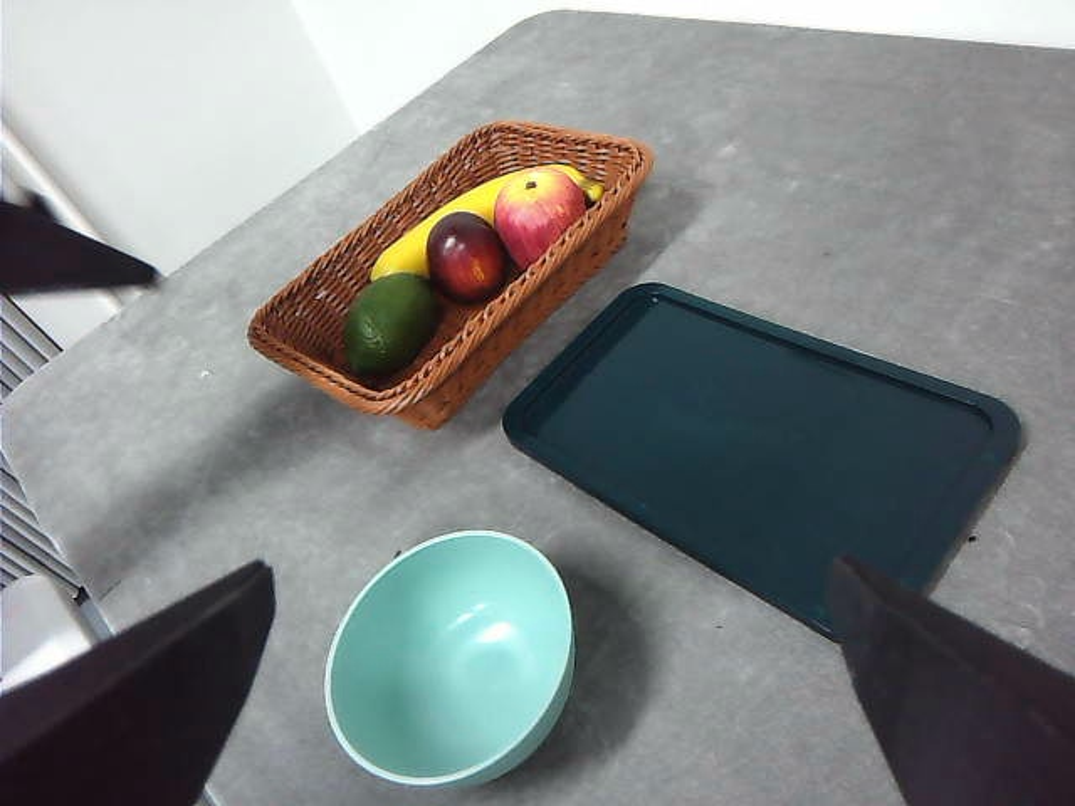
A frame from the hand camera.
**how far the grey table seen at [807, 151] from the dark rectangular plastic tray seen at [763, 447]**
Around 30.0 cm, point to point.

